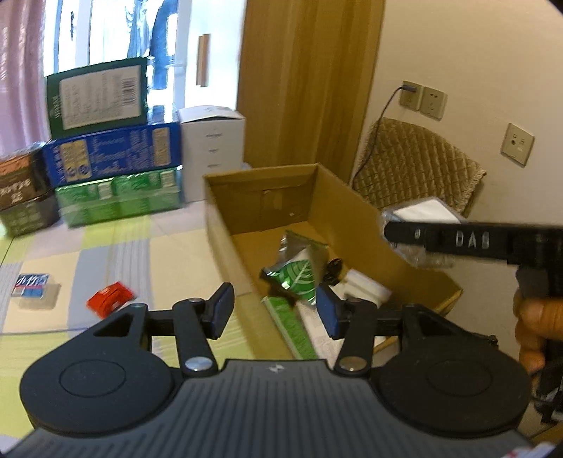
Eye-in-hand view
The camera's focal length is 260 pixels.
Looking through the camera, the surface at (x=294, y=364) is about 6.1 cm away.
As far as I can tell, the surface at (x=83, y=79) is 29.6 cm from the camera.
Comparing the surface at (x=239, y=43) and the surface at (x=271, y=79), the smaller distance from the camera belongs to the surface at (x=239, y=43).
